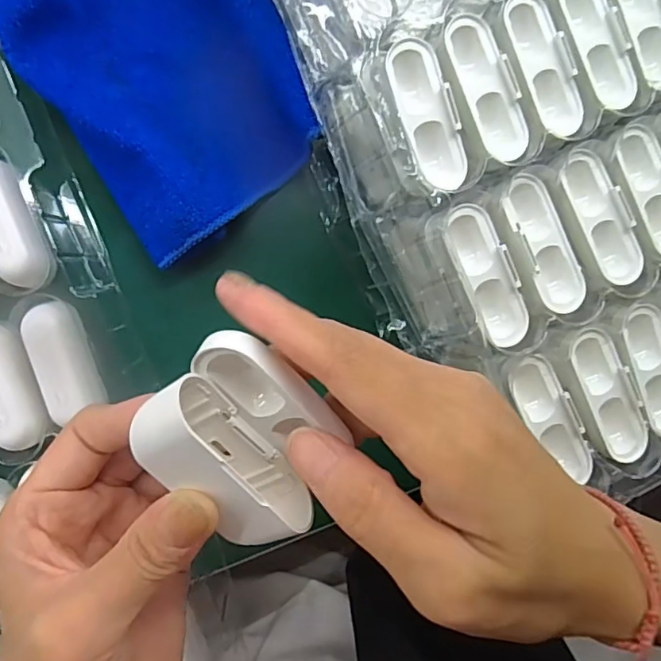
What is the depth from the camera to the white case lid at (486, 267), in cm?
24.7
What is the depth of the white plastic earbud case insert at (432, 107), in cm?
24.0
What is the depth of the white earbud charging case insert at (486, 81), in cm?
24.6
